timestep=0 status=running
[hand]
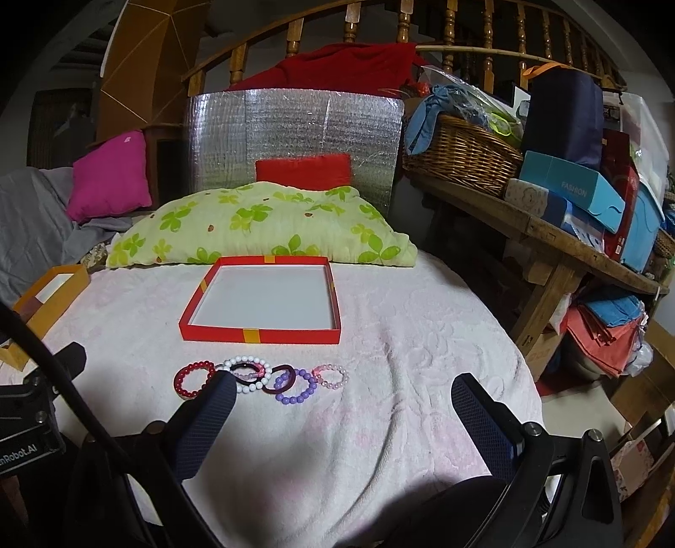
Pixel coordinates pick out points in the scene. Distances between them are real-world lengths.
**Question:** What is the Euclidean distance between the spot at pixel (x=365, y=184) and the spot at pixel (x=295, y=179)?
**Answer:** roughly 12.5 inches

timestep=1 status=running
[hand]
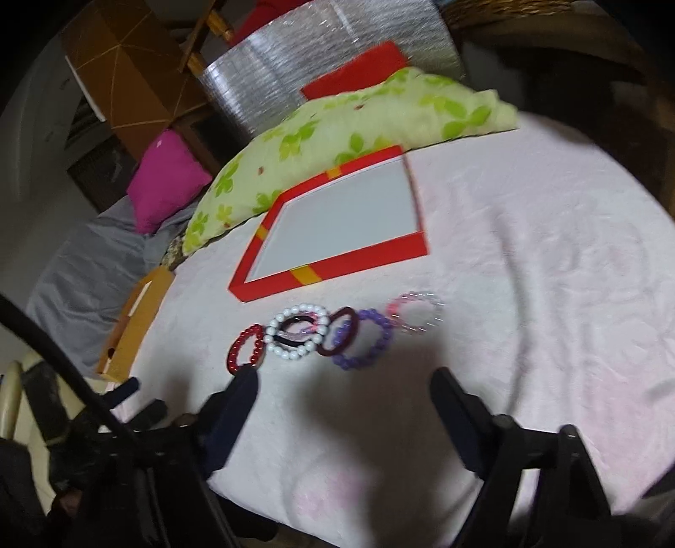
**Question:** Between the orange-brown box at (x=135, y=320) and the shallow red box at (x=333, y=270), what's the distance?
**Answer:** roughly 23.6 inches

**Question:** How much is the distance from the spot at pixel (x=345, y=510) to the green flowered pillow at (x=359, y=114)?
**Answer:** roughly 22.6 inches

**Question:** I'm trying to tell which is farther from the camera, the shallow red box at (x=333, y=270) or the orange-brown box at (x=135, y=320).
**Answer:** the orange-brown box

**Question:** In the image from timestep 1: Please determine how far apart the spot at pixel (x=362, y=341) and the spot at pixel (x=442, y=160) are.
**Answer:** roughly 13.1 inches

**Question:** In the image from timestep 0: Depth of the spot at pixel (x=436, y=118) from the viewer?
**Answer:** roughly 24.3 inches

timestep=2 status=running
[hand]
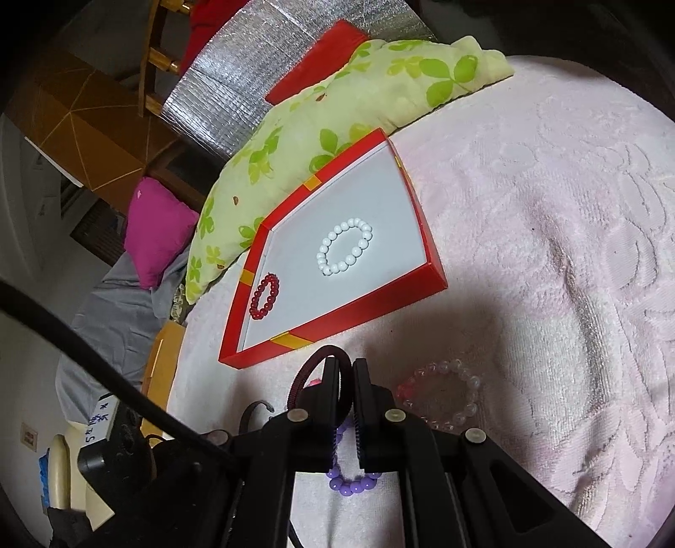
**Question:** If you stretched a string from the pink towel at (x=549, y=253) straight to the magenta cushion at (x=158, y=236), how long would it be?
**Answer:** roughly 41.1 inches

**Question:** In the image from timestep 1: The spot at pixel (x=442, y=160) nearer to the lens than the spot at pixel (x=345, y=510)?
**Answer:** no

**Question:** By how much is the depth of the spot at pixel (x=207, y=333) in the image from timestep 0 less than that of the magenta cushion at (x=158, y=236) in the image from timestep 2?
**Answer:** 15.4 inches

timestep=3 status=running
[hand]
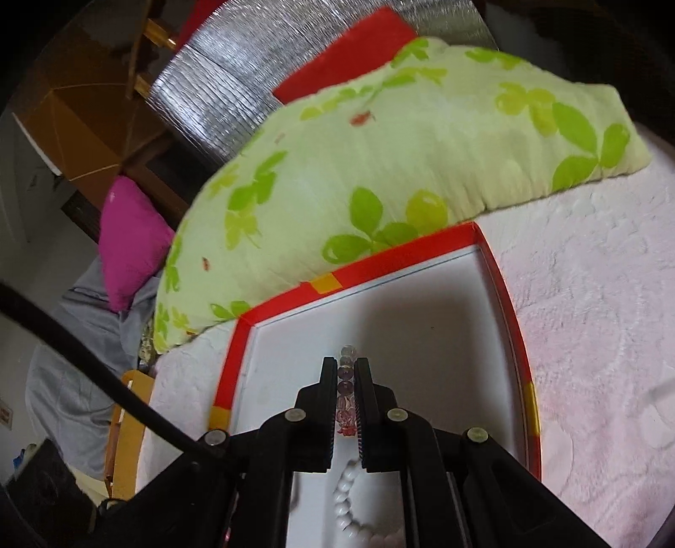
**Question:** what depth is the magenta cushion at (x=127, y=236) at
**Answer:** roughly 22.5 inches

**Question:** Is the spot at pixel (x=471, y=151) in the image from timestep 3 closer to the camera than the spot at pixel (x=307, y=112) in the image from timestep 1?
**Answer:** yes

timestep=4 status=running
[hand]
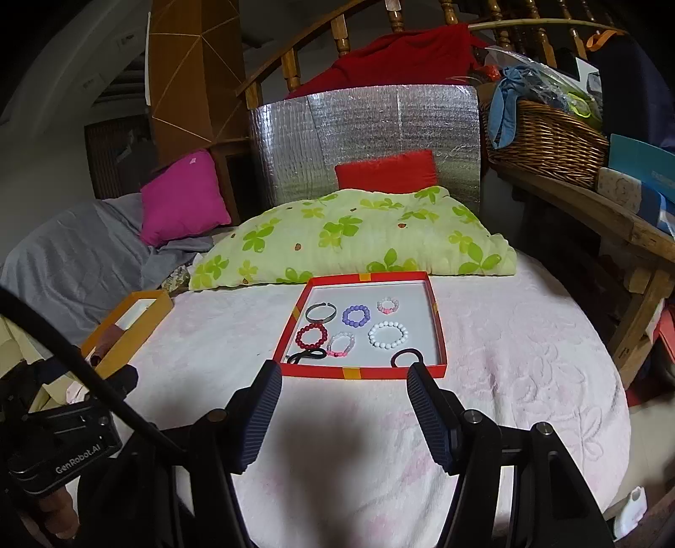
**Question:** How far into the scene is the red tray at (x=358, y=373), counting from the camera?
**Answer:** roughly 14.4 inches

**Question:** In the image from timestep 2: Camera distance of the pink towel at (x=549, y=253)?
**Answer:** roughly 4.9 inches

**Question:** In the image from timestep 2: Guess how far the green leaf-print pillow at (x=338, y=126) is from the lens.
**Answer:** roughly 13.2 inches

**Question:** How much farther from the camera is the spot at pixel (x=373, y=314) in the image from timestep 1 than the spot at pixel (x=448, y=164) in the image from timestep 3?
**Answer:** 2.9 inches

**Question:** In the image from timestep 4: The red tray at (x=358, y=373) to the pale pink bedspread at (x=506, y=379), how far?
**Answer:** roughly 9.2 inches

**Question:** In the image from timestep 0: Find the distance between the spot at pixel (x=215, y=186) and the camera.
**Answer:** roughly 41.8 inches

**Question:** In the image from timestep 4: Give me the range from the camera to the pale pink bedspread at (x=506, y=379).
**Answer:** roughly 12.8 inches

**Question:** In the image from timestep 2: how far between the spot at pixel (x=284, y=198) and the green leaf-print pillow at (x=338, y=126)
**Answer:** roughly 6.3 inches

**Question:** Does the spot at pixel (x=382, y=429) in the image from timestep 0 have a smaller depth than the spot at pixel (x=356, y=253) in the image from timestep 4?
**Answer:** yes

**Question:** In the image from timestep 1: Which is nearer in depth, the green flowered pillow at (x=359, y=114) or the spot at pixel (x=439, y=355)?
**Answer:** the spot at pixel (x=439, y=355)

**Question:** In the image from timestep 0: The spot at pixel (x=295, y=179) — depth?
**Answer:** roughly 39.9 inches

